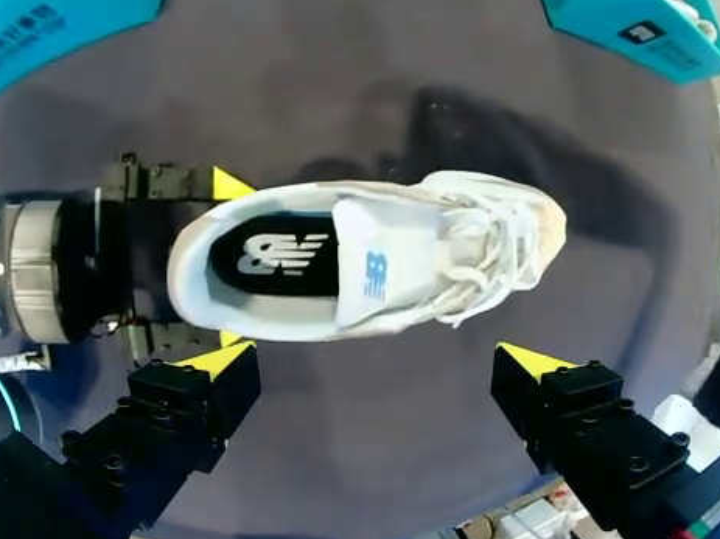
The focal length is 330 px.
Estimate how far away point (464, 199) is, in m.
0.172
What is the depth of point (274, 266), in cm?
21.0
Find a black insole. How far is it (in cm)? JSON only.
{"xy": [282, 252], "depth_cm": 20.9}
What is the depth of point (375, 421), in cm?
27.2
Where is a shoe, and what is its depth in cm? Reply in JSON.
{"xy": [319, 260], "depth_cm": 21.7}
